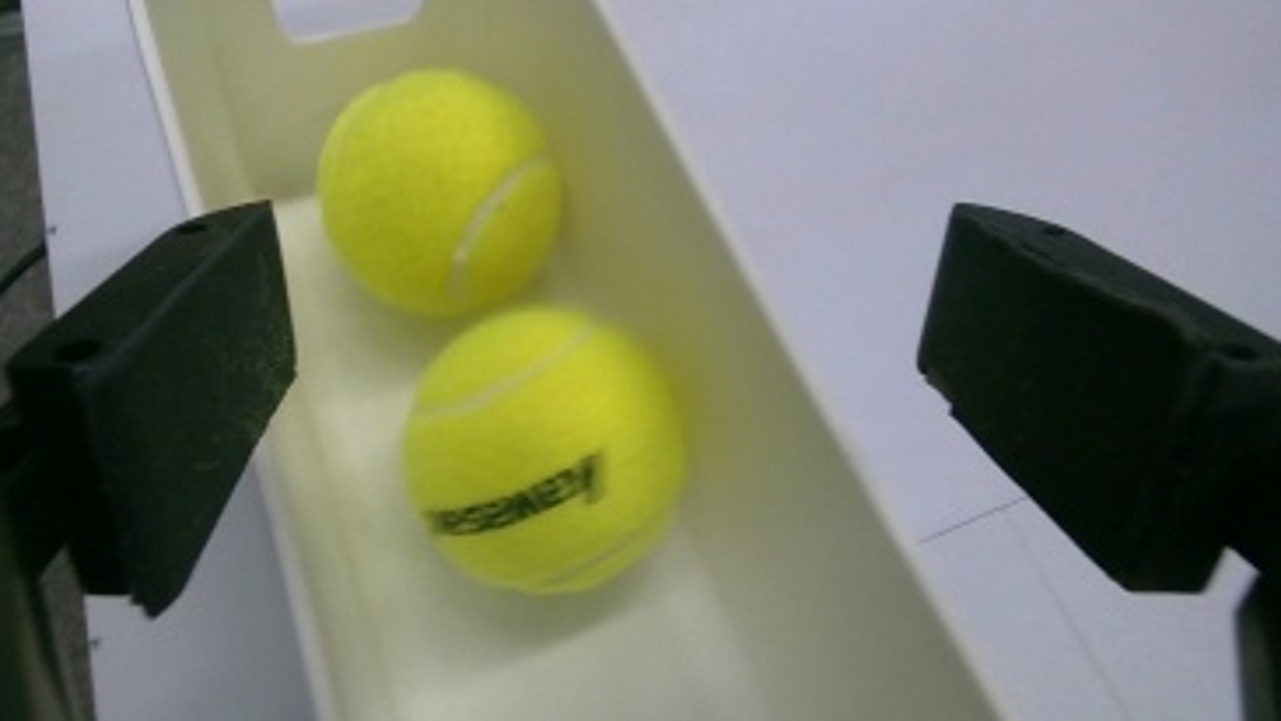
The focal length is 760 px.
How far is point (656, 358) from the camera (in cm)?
18.8
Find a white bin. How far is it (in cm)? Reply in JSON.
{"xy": [768, 628], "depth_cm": 17.6}
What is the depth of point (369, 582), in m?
0.200
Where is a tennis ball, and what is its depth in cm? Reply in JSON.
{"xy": [540, 425], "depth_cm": 16.2}
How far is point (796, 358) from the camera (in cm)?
13.4
